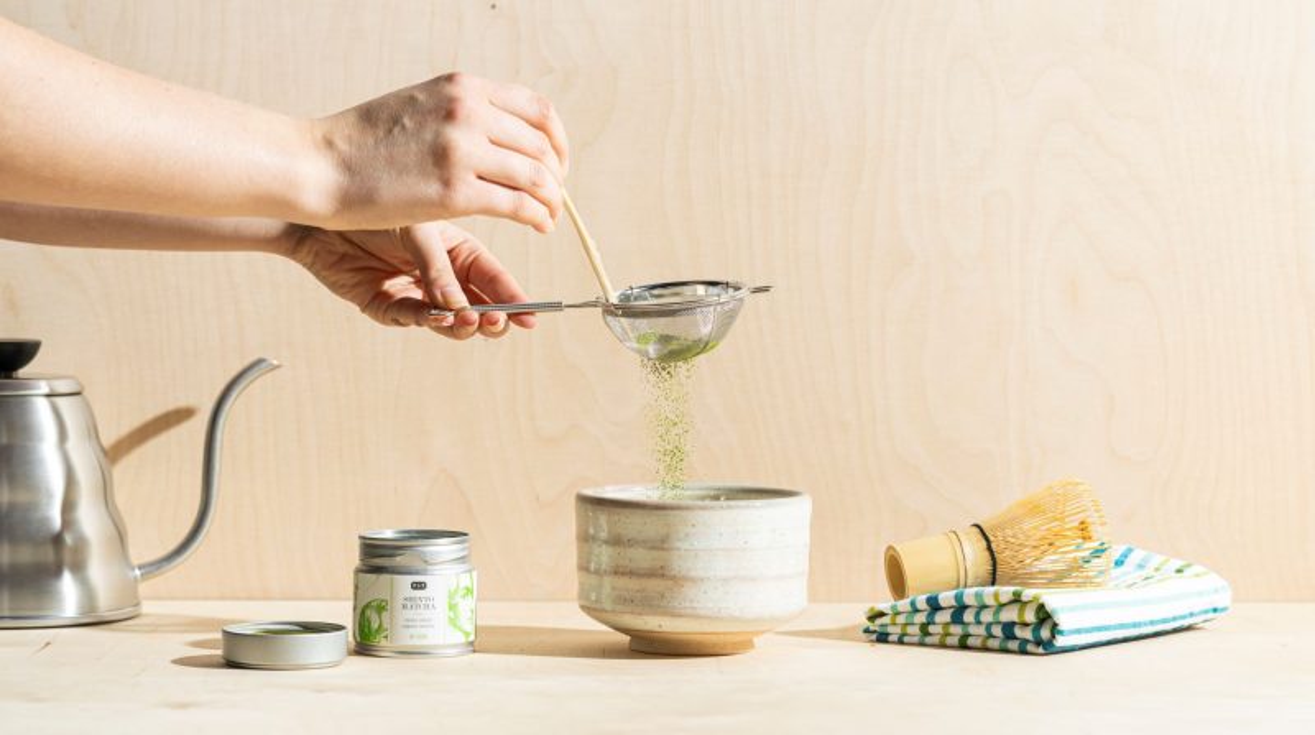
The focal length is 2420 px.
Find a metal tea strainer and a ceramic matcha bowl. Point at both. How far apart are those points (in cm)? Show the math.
Metal tea strainer: at (656, 314), depth ≈ 123.2 cm
Ceramic matcha bowl: at (692, 564), depth ≈ 118.7 cm
Gap in the image plane ≈ 12.5 cm
Depth gap = 123.2 - 118.7 = 4.5 cm
Straight-line distance = sqrt(gap in the image plane^2 + depth gap^2) = sqrt(12.5^2 + 4.5^2) = 13.3 cm
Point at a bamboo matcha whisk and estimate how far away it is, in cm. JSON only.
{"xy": [1011, 548], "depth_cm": 128.2}
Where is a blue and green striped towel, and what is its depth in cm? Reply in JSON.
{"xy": [1061, 609], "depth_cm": 120.1}
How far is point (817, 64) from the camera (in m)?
1.41
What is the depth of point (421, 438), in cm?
140.9
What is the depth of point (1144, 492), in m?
1.42
